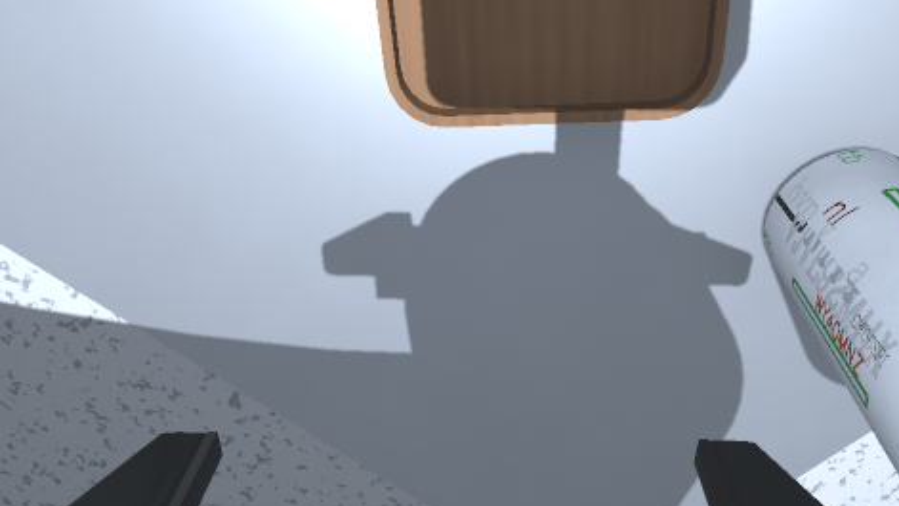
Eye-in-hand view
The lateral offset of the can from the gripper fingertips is 3.9 inches to the right.
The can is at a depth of 6.5 inches.
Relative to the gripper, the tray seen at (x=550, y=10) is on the right.
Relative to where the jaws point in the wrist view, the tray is 1.2 inches up.
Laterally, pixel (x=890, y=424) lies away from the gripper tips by 3.7 inches to the right.
